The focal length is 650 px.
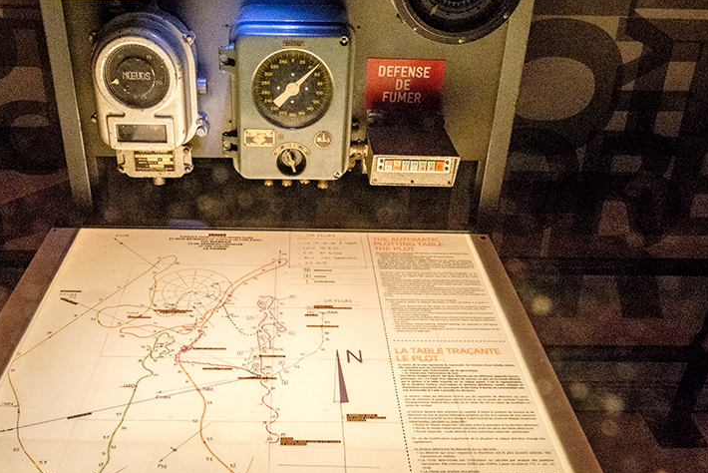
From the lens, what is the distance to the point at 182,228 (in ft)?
5.72

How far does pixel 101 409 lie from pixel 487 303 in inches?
34.6

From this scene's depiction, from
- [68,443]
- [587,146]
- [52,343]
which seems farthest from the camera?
[587,146]

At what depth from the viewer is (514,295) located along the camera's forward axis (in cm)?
156

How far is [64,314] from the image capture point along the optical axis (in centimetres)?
141

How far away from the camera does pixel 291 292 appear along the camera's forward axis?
1.52 meters

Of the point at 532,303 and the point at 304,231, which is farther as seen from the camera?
the point at 532,303

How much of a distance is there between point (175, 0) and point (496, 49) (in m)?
0.83

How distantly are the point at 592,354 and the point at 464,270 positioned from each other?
932mm

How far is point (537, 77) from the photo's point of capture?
7.42 feet

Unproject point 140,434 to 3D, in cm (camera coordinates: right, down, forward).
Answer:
(-39, 36, 115)

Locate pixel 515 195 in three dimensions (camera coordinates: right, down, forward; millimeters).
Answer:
(599, -156, 2485)

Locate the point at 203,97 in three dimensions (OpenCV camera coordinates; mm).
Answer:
(-396, -367, 1673)

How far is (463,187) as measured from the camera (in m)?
1.87

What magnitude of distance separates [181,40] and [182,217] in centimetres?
51

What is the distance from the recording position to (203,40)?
1619mm

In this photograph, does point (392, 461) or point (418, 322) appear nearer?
point (392, 461)

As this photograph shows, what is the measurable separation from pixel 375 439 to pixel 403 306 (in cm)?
39

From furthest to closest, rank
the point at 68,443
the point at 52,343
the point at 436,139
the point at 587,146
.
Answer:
1. the point at 587,146
2. the point at 436,139
3. the point at 52,343
4. the point at 68,443

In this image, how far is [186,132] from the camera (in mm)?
1562

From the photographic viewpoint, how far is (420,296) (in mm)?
1544

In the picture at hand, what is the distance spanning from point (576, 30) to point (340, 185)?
3.32 ft

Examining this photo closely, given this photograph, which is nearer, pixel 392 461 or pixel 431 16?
pixel 392 461
